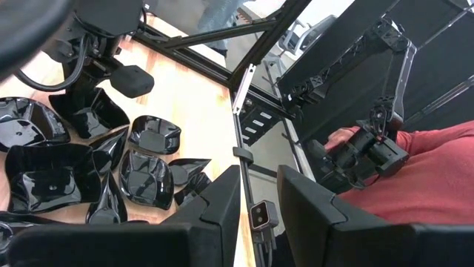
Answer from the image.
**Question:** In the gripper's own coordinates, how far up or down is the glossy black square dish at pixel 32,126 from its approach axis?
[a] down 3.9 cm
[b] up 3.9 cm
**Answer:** a

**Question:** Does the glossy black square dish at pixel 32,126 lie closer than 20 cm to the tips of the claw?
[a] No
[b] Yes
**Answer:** a

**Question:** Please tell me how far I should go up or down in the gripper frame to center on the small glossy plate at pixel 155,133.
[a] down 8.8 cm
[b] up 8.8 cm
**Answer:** a

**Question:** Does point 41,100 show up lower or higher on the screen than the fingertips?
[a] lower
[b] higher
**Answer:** b

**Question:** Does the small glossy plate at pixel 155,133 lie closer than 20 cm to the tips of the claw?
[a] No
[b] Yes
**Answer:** a

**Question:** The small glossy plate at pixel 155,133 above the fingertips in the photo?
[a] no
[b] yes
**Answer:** b

